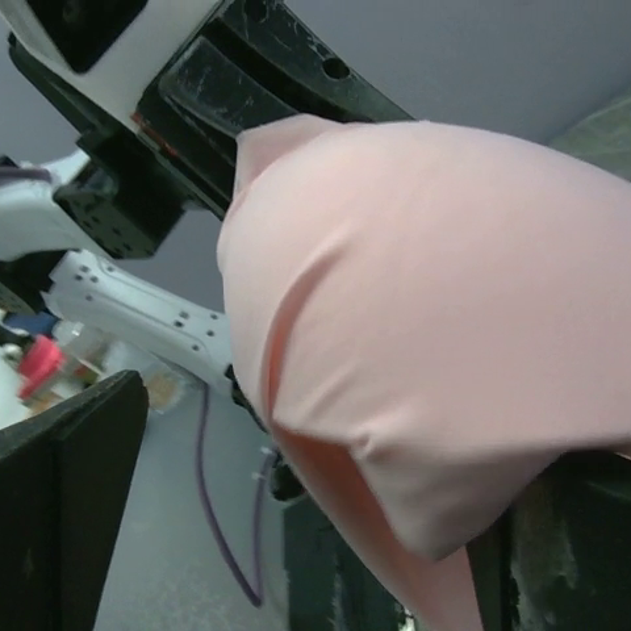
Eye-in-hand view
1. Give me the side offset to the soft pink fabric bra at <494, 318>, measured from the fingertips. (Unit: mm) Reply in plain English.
Maybe 37 mm right.
